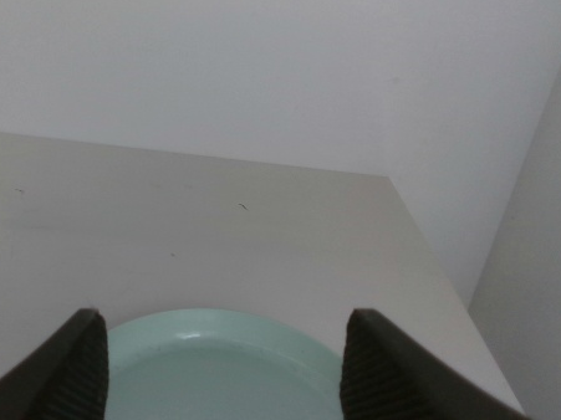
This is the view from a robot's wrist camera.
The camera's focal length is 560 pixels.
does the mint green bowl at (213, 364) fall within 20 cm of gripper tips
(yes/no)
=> No.
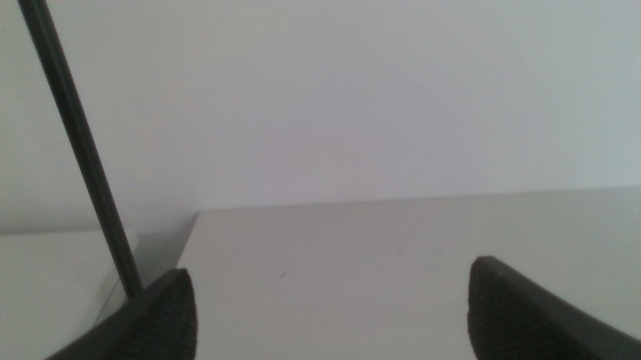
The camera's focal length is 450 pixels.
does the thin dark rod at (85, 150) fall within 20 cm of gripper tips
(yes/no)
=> No.
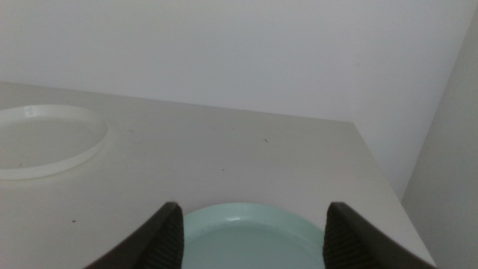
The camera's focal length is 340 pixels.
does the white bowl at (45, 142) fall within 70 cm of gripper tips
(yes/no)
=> Yes.
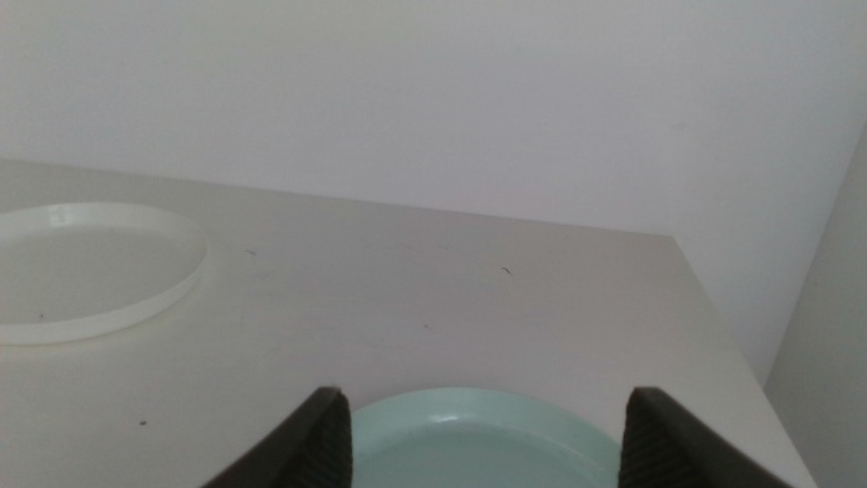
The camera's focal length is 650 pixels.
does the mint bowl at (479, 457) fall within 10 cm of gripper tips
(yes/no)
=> No.
